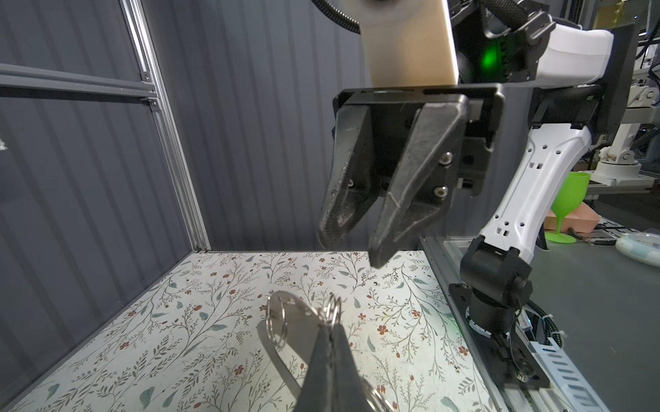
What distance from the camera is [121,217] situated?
559 millimetres

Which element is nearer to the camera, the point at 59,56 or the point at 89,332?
the point at 59,56

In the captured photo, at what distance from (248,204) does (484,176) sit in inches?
27.49

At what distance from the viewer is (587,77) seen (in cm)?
29.2

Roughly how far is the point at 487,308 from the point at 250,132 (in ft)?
2.167

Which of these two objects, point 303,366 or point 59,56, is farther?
point 59,56

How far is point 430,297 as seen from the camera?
48.4 cm

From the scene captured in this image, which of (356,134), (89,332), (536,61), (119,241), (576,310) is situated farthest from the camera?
(119,241)

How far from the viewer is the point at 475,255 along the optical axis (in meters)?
0.361

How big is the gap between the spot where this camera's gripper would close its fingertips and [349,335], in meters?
0.368

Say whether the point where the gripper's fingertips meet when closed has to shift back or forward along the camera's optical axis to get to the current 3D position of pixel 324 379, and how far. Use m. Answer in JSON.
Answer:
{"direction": "back", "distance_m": 0.027}

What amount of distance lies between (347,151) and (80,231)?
2.095ft

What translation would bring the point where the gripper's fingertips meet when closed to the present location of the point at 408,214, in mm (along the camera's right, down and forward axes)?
(45, -47, 38)

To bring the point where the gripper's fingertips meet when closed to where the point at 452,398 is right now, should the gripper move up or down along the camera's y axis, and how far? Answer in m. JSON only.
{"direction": "down", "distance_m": 0.195}

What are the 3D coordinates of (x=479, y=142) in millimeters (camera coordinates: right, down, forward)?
(87, -35, 136)

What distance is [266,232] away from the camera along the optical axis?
77.0 centimetres

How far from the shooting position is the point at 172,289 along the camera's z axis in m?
0.581

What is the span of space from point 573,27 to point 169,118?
0.844 metres

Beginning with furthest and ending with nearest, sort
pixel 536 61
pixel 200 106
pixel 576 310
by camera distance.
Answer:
1. pixel 200 106
2. pixel 576 310
3. pixel 536 61

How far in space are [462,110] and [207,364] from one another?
487mm

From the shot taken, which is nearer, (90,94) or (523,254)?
(523,254)

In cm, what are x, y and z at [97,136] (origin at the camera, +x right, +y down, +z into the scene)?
(-51.5, -14.5, 51.1)

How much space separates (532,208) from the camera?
0.335m

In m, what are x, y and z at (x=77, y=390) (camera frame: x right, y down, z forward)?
(-0.403, 0.274, 0.368)

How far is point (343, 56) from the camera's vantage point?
0.567 metres

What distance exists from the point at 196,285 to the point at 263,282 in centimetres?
17.6

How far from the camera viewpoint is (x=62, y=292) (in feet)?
1.469
